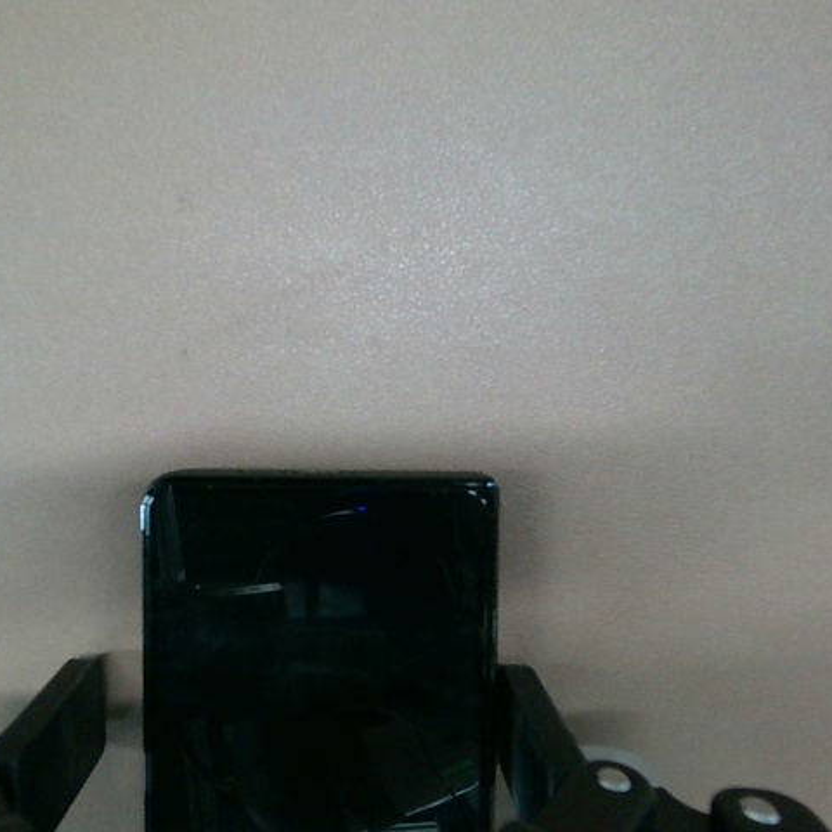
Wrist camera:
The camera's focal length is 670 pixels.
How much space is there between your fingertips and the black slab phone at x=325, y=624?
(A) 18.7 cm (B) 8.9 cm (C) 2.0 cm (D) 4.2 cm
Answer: (D)
